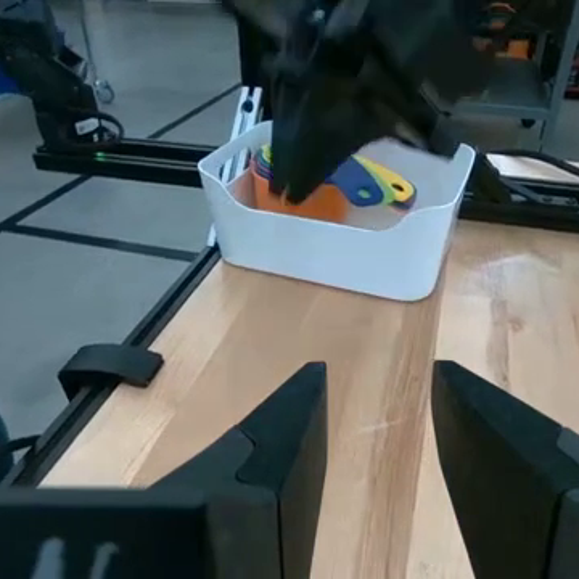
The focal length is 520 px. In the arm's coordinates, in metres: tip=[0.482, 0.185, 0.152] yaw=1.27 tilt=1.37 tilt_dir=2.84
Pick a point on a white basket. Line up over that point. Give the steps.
White basket: at (380, 262)
Where the gripper would land: below the image
Offset right in the image ≈ 0.023 m
Offset up in the image ≈ 0.241 m
Image right, in the arm's axes = (cos(yaw), sin(yaw)) = (cos(1.27), sin(1.27)) = (0.296, 0.955)
Image up, in the arm's axes = (-sin(yaw), cos(yaw)) = (-0.955, 0.296)
Move = offset right × image right + offset up × image up = 0.023 × (0.296, 0.955) + 0.241 × (-0.955, 0.296) = (-0.223, 0.093) m
Goal = tip + move = (0.482, 0.185) + (-0.223, 0.093) = (0.259, 0.278) m
Distance to move = √((-0.223)² + 0.093²) = 0.242 m
Already lined up (within 0.02 m)? 0.242 ≥ 0.02, so no
